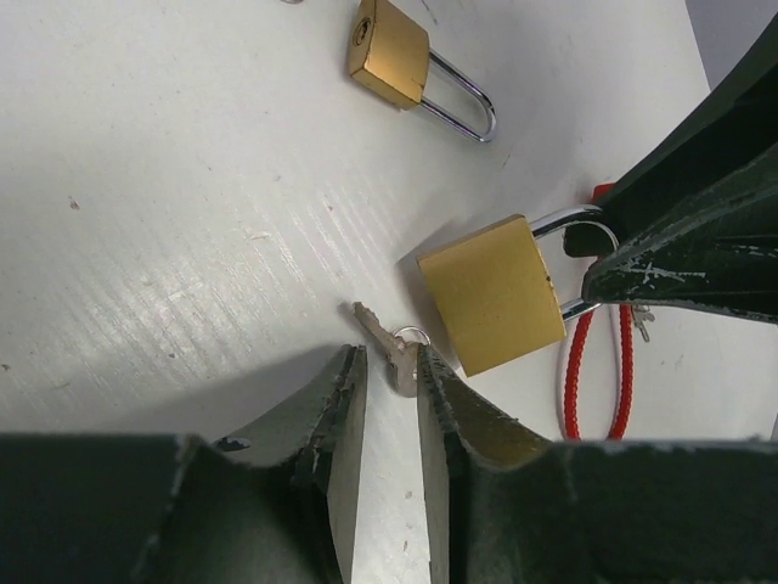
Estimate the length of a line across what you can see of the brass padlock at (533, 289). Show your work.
Actual size ≈ 4.6 cm
Opposite edges: (503, 221), (556, 341)
Size in the image = √((556 − 503)² + (341 − 221)²) = 131 px
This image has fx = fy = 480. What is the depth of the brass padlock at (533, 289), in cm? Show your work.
Depth = focal length × actual size ÷ size in the image = 480 × 4.6 ÷ 131 = 16.9 cm
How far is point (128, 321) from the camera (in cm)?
11.5
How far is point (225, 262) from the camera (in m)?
0.131
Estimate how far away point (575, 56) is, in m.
0.252
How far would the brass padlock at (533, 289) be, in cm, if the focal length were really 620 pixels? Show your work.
Depth = focal length × actual size ÷ size in the image = 620 × 4.6 ÷ 131 = 21.8 cm
